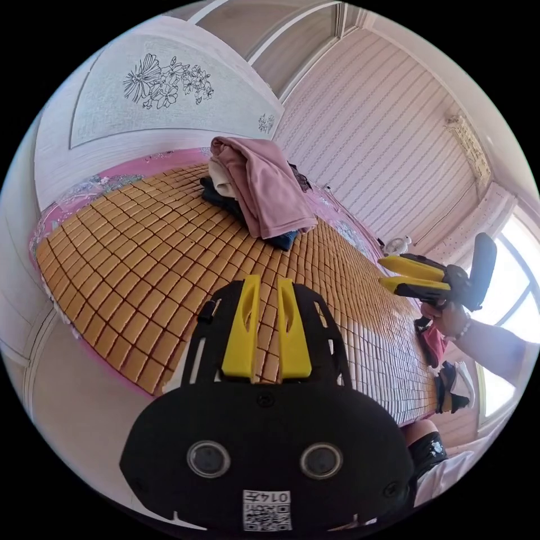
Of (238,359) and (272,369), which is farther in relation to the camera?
(272,369)

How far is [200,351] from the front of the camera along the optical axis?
0.07 m

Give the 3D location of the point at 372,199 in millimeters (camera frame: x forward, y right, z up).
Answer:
(1383, 1086, 821)

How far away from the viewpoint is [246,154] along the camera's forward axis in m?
0.27

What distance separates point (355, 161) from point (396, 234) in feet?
3.28

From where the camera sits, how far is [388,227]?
1.52 meters

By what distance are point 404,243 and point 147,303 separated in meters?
1.55

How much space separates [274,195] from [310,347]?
0.31m

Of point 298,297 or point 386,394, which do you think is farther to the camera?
point 386,394

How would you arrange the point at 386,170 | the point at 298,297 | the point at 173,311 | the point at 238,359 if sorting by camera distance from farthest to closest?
the point at 386,170 → the point at 173,311 → the point at 298,297 → the point at 238,359

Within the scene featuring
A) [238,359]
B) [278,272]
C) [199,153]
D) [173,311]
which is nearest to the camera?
[238,359]

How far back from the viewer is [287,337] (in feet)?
0.25

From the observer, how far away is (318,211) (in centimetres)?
75.9

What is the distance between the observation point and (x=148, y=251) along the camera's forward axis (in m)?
0.19

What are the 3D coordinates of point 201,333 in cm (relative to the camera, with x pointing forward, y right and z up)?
(7.4, -3.6, -3.0)

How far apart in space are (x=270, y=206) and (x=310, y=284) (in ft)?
0.61

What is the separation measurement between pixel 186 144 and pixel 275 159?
1.350ft

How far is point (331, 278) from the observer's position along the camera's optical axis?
409 mm

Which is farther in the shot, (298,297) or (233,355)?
(298,297)

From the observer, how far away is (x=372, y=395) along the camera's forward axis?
0.24m

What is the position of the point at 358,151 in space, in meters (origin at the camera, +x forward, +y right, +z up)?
(1.099, 0.828, 1.187)

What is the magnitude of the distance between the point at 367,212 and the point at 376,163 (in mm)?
543

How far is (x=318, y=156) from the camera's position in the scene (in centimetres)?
124.3
